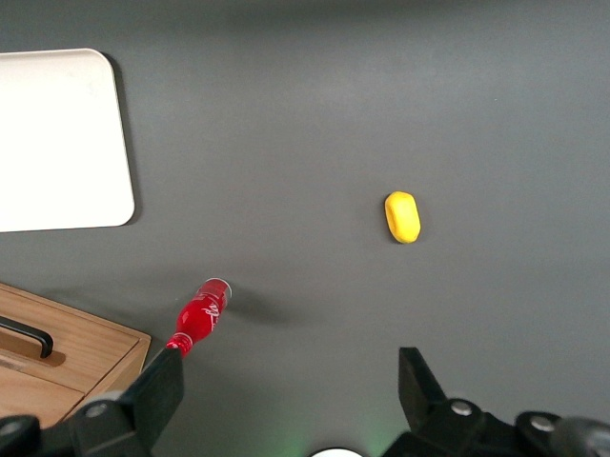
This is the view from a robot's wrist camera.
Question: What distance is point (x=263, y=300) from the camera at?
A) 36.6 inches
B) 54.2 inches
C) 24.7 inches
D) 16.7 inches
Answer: C) 24.7 inches

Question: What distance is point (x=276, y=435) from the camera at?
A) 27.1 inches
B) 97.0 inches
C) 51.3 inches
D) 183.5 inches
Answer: A) 27.1 inches

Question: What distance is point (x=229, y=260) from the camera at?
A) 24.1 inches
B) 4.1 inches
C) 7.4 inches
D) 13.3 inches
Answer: A) 24.1 inches

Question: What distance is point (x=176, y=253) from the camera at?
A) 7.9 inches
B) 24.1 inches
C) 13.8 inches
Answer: B) 24.1 inches

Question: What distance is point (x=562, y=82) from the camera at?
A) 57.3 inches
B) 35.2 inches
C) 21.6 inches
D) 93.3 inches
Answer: C) 21.6 inches

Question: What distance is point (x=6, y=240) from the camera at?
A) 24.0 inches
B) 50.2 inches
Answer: A) 24.0 inches

